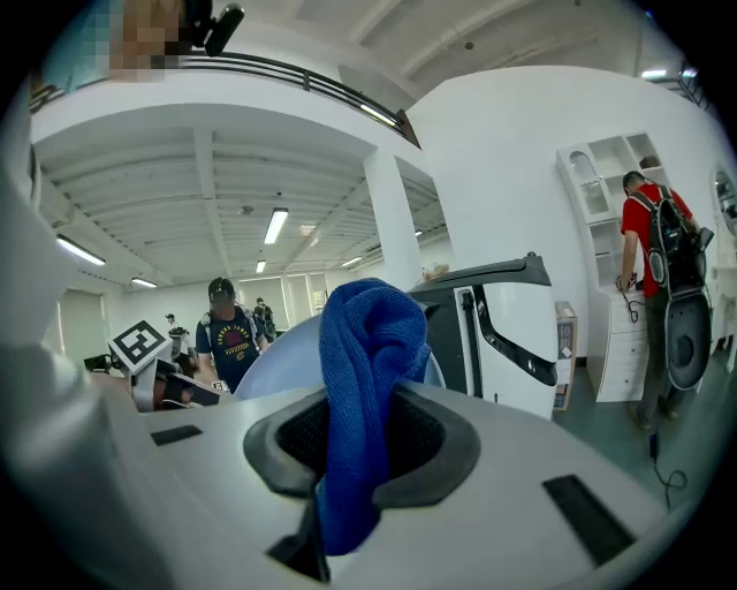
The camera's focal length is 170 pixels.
- What is the depth value of the surface at (x=211, y=257)? [metres]
- 3.12 m
- What distance separates the cloth seen at (x=363, y=393) from the camera? [metres]
- 0.08 m
- depth of the surface at (x=371, y=219)
[metres]
- 3.45 m
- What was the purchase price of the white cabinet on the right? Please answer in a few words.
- The photo cannot show that.
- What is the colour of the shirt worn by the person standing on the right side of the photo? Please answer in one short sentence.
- The shirt is red.
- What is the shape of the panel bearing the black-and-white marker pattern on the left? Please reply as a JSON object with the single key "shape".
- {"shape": "square"}
